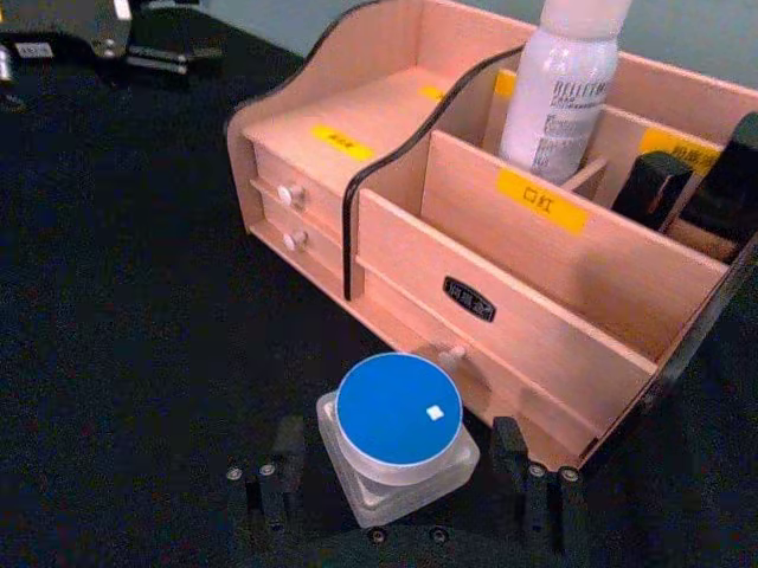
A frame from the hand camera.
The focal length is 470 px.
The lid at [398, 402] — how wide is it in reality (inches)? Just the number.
2.0

